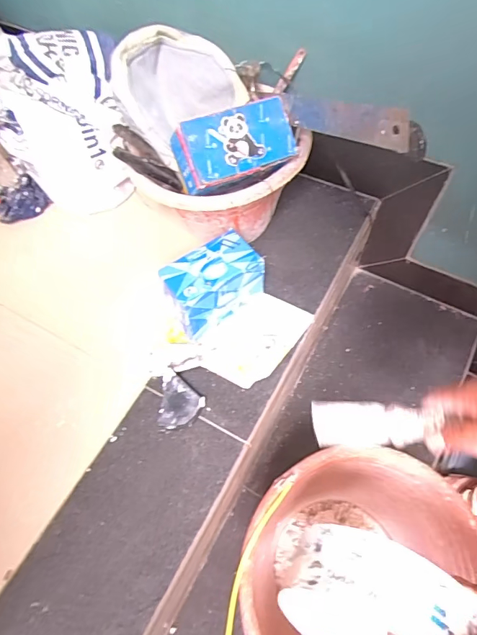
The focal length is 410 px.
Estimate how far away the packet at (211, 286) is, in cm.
58.7
